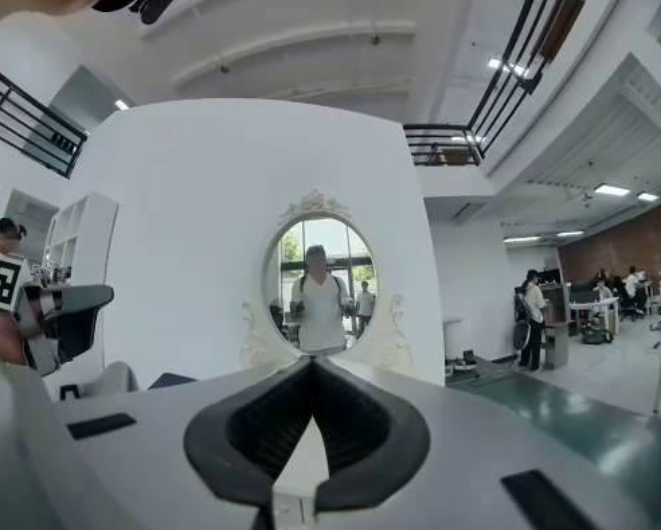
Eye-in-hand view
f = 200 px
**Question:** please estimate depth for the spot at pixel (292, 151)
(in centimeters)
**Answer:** 88.8

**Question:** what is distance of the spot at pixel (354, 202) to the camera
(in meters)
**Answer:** 0.821

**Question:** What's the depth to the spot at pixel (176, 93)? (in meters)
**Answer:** 2.825

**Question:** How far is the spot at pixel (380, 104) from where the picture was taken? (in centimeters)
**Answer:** 407.7

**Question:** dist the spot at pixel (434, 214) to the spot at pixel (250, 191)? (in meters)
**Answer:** 3.427

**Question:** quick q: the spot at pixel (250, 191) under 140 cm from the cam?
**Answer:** Yep.

